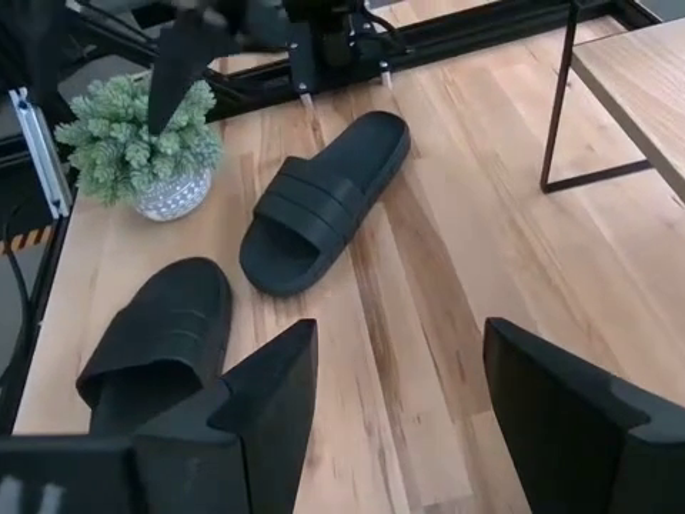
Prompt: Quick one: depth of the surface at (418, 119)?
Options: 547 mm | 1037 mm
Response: 547 mm

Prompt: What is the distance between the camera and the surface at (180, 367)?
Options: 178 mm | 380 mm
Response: 380 mm

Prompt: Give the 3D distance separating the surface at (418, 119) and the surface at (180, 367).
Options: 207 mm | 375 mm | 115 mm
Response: 375 mm

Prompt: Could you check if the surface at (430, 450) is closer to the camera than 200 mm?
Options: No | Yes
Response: No

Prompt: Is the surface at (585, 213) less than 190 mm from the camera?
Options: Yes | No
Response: No

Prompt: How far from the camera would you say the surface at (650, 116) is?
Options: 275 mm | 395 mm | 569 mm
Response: 275 mm

